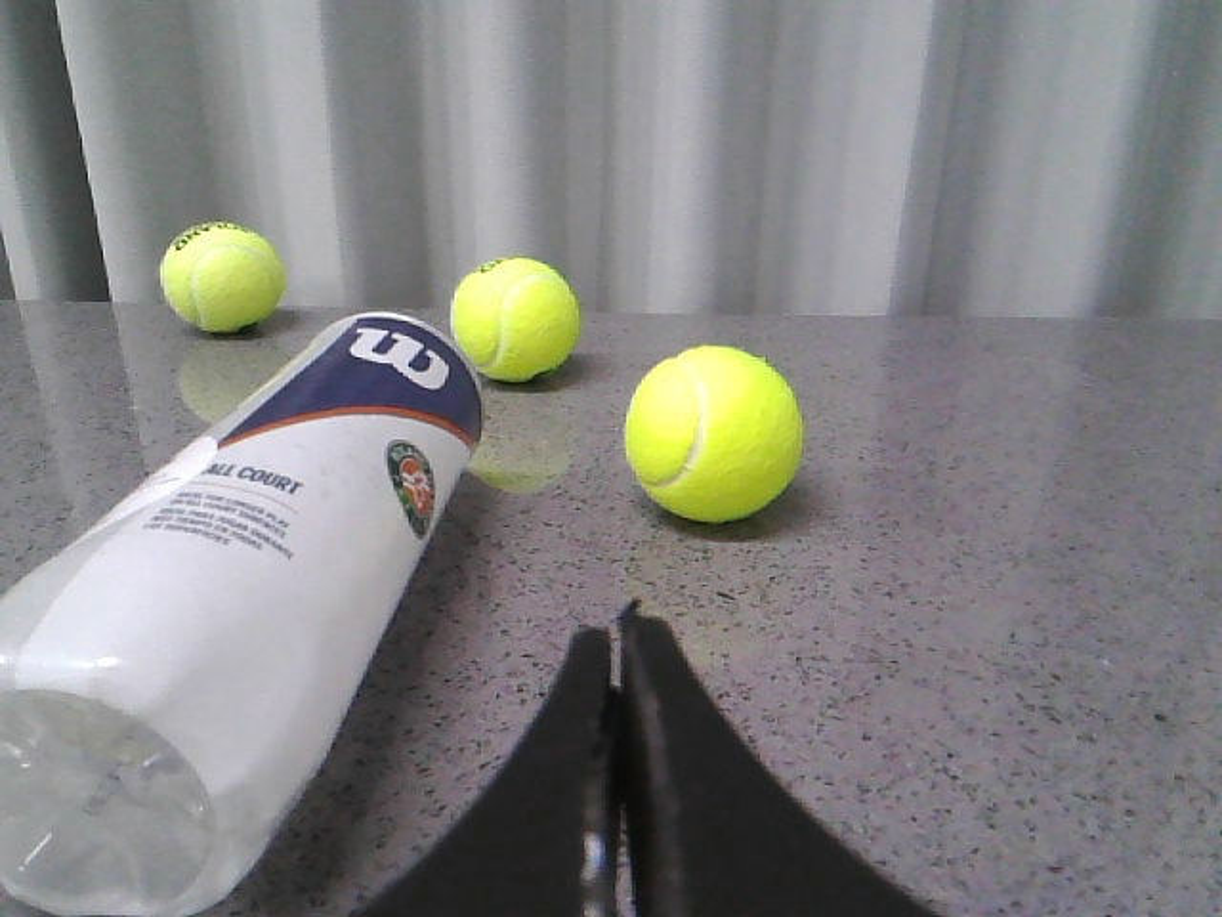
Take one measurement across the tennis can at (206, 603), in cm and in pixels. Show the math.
True size ≈ 6.8 cm
Opposite edges: (75, 540), (362, 680)
Apparent size = √((362 − 75)² + (680 − 540)²) = 319 px
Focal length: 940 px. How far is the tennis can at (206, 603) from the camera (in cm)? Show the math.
Depth = focal length × true size / apparent size = 940 × 6.8 / 319 = 20.0 cm
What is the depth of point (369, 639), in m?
0.230
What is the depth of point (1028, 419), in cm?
47.1
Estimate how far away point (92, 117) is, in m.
0.616
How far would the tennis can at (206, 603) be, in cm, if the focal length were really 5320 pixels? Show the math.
Depth = focal length × true size / apparent size = 5320 × 6.8 / 319 = 113.4 cm
